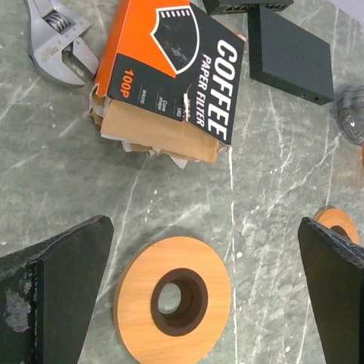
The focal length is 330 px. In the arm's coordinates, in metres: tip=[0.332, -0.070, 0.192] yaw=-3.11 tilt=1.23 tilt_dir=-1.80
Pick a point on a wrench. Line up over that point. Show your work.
Wrench: at (51, 49)
Going straight down, the gripper lands at: (88, 243)
Error right in the image ≈ -0.056 m
Error up in the image ≈ 0.160 m
Image right, in the arm's axes = (cos(yaw), sin(yaw)) = (cos(-3.11), sin(-3.11)) = (-1.000, -0.032)
Image up, in the arm's axes = (-sin(yaw), cos(yaw)) = (0.032, -1.000)
Move = error right × image right + error up × image up = -0.056 × (-1.000, -0.032) + 0.160 × (0.032, -1.000) = (0.061, -0.158) m
Target = tip + move = (0.332, -0.070) + (0.061, -0.158) = (0.393, -0.228) m
Distance to move = √(0.061² + (-0.158)²) = 0.169 m
Lined up already (within 0.02 m)? 0.169 ≥ 0.02, so no
